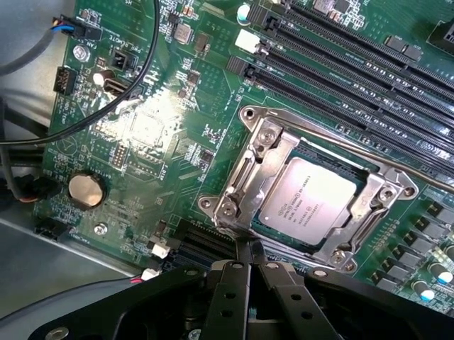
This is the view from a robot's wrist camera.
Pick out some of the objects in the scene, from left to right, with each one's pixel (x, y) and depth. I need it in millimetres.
black cable: [40, 47]; 103 mm
black cable connector: [42, 188]; 151 mm
black cable connector: [81, 30]; 121 mm
cylindrical capacitor: [100, 77]; 128 mm
white cable connector: [147, 274]; 158 mm
metal CPU socket bracket: [254, 176]; 144 mm
black memory slot: [277, 58]; 125 mm
black memory slot: [371, 77]; 126 mm
black memory slot: [377, 134]; 135 mm
green motherboard: [378, 75]; 125 mm
black memory slot: [394, 60]; 121 mm
cylindrical capacitor: [421, 287]; 161 mm
cylindrical capacitor: [443, 275]; 153 mm

